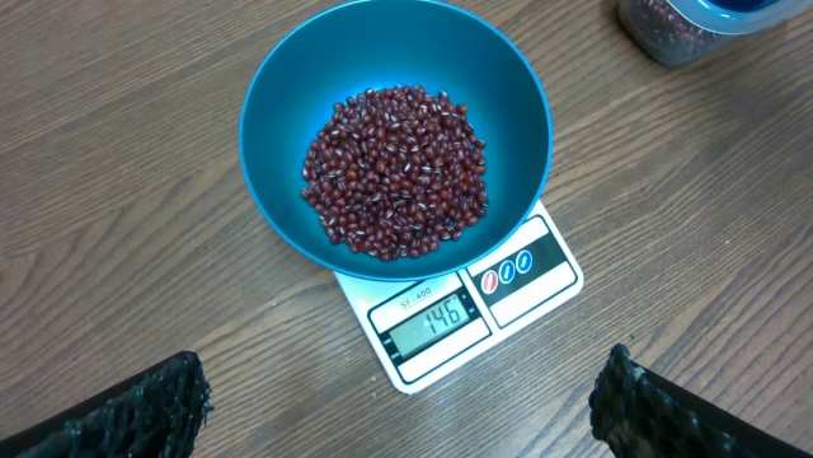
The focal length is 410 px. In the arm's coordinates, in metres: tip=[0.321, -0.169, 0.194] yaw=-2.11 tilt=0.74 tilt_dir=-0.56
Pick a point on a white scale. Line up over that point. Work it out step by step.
White scale: pixel (436, 319)
Where the gripper would land: (397, 360)
Error right in the image: about 0.025 m
Error up in the image: about 0.027 m
Image right, in the arm's axes = (cos(yaw), sin(yaw)) = (cos(-2.11), sin(-2.11)) = (-0.513, -0.858)
Image up, in the arm's axes = (-sin(yaw), cos(yaw)) = (0.858, -0.513)
Move = error right * image right + error up * image up = 0.025 * (-0.513, -0.858) + 0.027 * (0.858, -0.513) = (0.010, -0.035) m
New position = tip + move = (0.321, -0.169) + (0.010, -0.035) = (0.331, -0.204) m
Length of the move = sqrt(0.010^2 + (-0.035)^2) = 0.036 m
Lined up before moving (within 0.02 m)? 0.036 >= 0.02, so no
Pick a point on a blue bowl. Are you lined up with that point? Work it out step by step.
Blue bowl: pixel (376, 43)
Where the gripper would land: (397, 360)
Error right in the image: about -0.018 m
Error up in the image: about 0.196 m
Image right, in the arm's axes = (cos(yaw), sin(yaw)) = (cos(-2.11), sin(-2.11)) = (-0.513, -0.858)
Image up, in the arm's axes = (-sin(yaw), cos(yaw)) = (0.858, -0.513)
Move = error right * image right + error up * image up = -0.018 * (-0.513, -0.858) + 0.196 * (0.858, -0.513) = (0.177, -0.085) m
New position = tip + move = (0.321, -0.169) + (0.177, -0.085) = (0.498, -0.254) m
Length of the move = sqrt(0.177^2 + (-0.085)^2) = 0.196 m
Lined up (within 0.02 m)? 0.196 >= 0.02, so no
